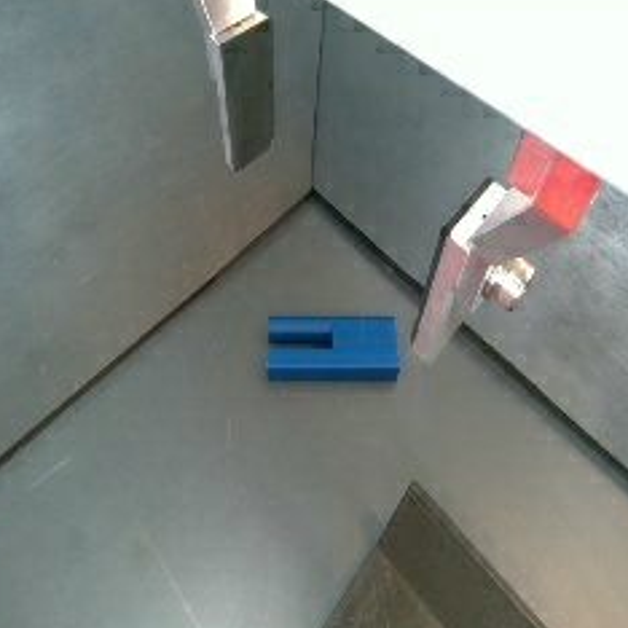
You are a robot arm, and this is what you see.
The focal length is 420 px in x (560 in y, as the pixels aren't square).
Checking: how far is point x=146, y=197 from my camera right now in cm? A rough figure will do. About 32 centimetres.
Is point x=167, y=454 located more distant from the camera compared to point x=210, y=250? No.
I'm trying to tell which is farther from the camera, point x=403, y=452 or point x=339, y=597. Point x=403, y=452.
Depth to point x=76, y=157, please. Answer in cm. A rough figure will do. About 30 centimetres.
How far does point x=146, y=197 sit from point x=315, y=336 in cm? A rough figure will do. About 16 centimetres.
